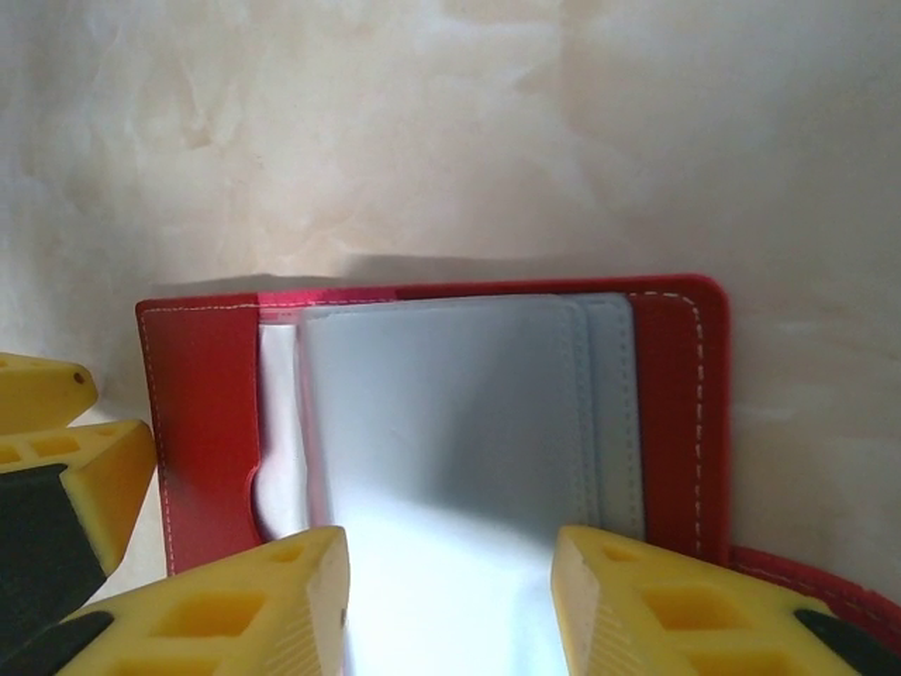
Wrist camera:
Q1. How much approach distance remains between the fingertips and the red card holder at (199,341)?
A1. approx. 0.066 meters

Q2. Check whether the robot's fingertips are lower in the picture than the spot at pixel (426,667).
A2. no

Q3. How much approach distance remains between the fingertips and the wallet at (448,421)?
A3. approx. 0.019 meters

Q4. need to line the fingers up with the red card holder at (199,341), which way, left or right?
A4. left

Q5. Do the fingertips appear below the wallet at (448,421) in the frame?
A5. yes

